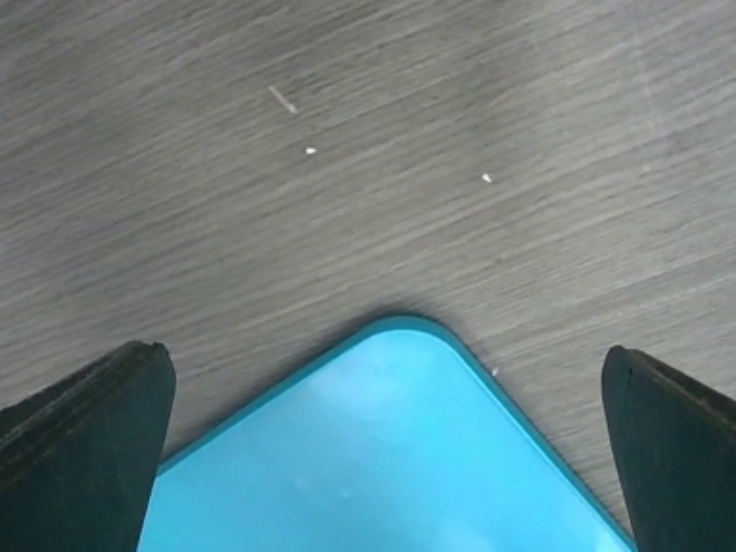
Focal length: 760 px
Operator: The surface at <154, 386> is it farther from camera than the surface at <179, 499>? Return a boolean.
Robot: False
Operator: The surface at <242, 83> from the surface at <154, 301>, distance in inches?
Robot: 3.3
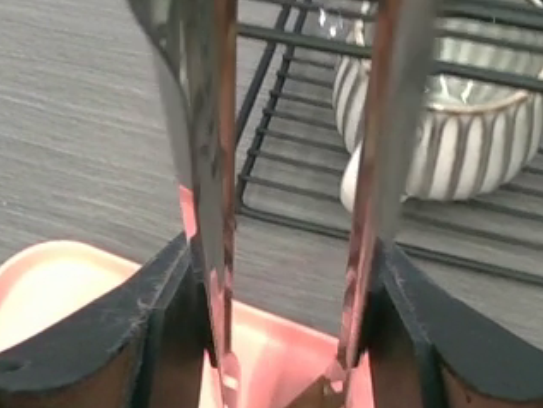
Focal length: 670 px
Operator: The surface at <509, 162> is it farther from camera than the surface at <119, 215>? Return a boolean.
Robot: False
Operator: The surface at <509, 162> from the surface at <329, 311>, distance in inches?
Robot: 4.2
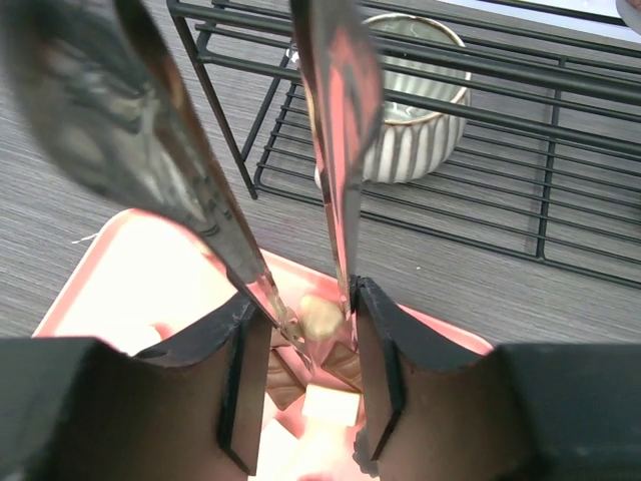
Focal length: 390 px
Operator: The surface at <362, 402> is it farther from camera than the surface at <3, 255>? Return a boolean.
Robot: False
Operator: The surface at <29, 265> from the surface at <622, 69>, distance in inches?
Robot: 19.9
